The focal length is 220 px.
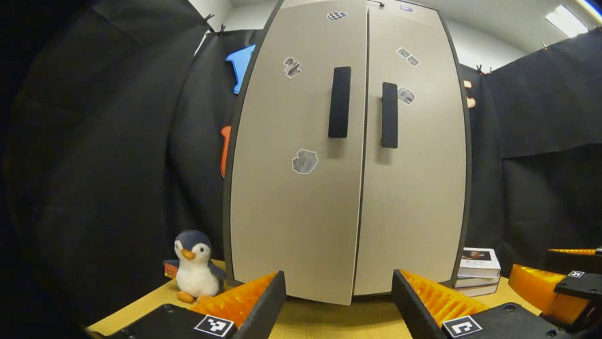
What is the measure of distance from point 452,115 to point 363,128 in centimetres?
23.4

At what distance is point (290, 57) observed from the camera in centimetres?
40.0

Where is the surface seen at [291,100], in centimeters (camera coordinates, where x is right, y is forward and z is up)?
(-2.2, 37.9, 14.2)

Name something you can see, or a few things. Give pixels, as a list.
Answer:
- penguin toy (196, 268)

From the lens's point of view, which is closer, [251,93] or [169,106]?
[251,93]

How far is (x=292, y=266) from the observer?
1.090 feet

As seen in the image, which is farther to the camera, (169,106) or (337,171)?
(169,106)

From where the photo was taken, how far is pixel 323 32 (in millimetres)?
390

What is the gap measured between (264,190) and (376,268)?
0.240 m

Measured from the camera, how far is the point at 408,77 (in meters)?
0.367

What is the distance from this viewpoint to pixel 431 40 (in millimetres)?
397

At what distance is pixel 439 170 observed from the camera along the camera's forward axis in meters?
0.354

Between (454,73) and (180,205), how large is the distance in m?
1.109

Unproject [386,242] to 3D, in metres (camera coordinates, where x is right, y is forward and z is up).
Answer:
(0.136, 0.320, -0.138)

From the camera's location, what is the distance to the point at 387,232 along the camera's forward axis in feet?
1.059

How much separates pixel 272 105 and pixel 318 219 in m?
0.243

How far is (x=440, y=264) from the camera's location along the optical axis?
327 millimetres
